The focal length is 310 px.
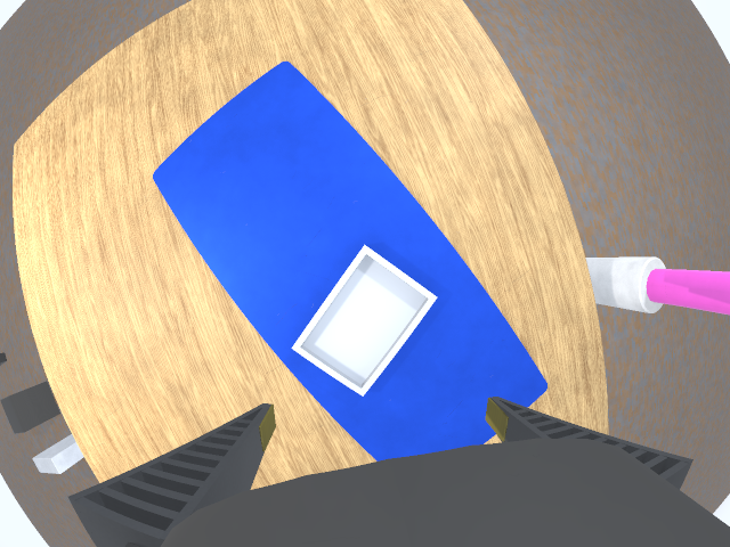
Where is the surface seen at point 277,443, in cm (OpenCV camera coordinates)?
(-11.7, 22.9, 36.8)

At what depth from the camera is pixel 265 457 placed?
369mm

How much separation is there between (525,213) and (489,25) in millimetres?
1370

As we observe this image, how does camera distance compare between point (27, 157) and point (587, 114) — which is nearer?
point (27, 157)

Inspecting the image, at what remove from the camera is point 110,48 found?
1.056m

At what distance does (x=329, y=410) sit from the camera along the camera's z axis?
36.5 cm

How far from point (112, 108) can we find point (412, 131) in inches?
19.09

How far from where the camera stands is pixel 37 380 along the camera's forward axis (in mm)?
1119

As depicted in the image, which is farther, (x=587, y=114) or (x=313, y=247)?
(x=587, y=114)

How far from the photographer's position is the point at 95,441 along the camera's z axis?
0.367 meters

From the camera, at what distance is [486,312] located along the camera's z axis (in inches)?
14.28

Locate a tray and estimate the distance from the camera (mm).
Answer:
[364, 321], 358 mm

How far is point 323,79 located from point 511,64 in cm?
123.5

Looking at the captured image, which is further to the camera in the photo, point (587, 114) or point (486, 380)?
point (587, 114)

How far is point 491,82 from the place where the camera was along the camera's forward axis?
0.354m

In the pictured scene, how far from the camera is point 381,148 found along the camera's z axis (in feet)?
1.169

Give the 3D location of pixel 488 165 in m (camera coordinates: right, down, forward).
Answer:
(0.155, -0.135, 0.358)

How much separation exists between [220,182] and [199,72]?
19.2cm
